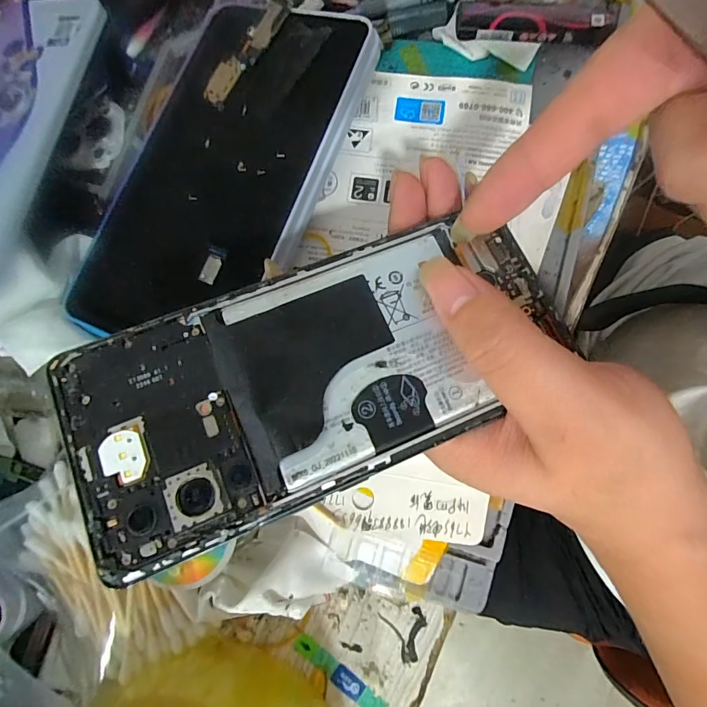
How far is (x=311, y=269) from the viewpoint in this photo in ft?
0.47

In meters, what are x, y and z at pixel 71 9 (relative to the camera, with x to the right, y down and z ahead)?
(-0.150, -0.183, 0.218)

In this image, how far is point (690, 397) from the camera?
25.0 cm

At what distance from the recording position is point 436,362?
137 millimetres

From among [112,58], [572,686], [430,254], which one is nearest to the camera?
[430,254]

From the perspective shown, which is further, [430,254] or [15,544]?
[15,544]

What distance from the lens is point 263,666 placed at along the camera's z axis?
185mm

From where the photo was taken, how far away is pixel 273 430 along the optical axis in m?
0.13

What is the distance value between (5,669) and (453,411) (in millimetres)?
188

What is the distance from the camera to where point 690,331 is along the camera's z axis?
265 mm

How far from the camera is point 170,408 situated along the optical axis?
0.13 metres

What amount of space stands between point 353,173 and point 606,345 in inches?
10.65

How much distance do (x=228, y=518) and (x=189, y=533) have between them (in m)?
0.01

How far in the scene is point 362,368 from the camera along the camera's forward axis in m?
0.14

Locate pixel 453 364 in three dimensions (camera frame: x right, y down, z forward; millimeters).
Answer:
(33, 4, 137)

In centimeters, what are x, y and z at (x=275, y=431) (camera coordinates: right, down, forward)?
(-2.4, 2.4, 12.6)

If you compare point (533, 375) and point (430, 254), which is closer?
point (533, 375)

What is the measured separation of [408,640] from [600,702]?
3.058ft

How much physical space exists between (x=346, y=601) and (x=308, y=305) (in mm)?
144

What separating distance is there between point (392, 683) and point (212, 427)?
0.497 feet

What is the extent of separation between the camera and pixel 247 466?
0.406ft

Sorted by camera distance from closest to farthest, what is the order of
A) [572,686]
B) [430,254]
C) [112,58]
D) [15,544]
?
[430,254], [15,544], [112,58], [572,686]
